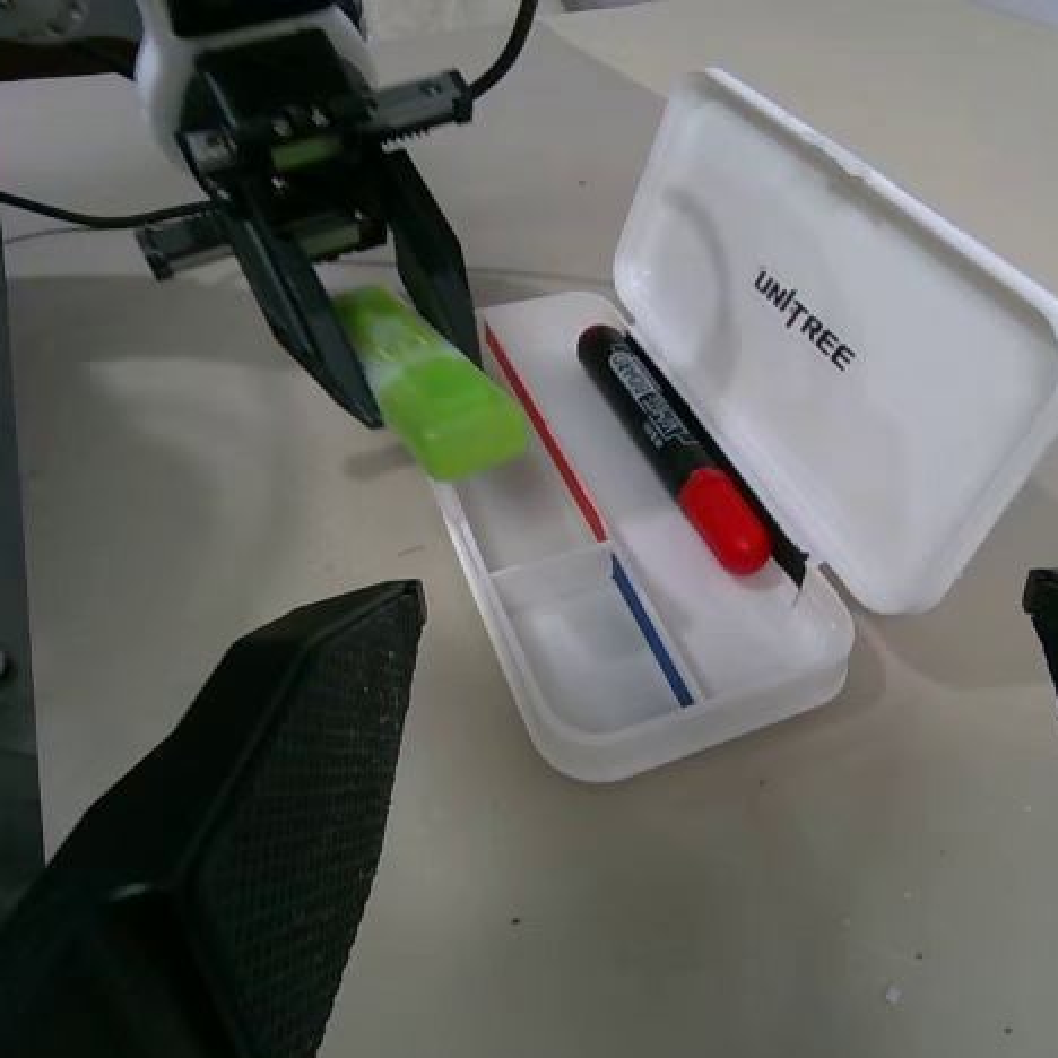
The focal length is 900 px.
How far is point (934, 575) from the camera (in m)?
0.218
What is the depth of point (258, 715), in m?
0.067
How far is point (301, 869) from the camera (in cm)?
6.8
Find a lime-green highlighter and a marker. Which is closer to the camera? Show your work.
Lime-green highlighter: pixel (455, 419), depth ~ 22.1 cm
Marker: pixel (672, 439), depth ~ 27.8 cm
Comparison: 22.1 < 27.8
Closer: lime-green highlighter
